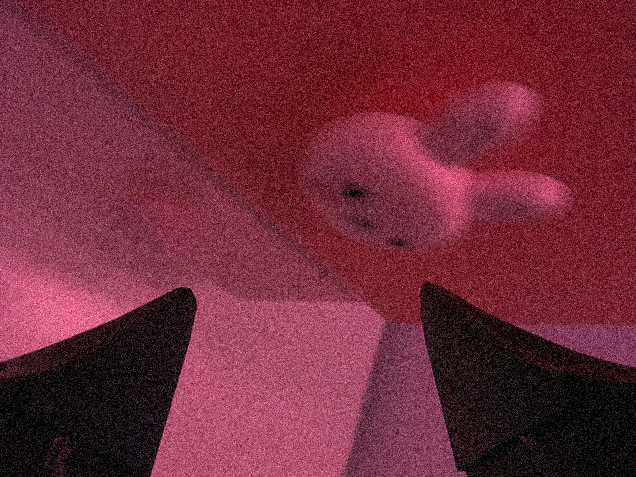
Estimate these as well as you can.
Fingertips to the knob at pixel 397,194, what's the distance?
0.065m
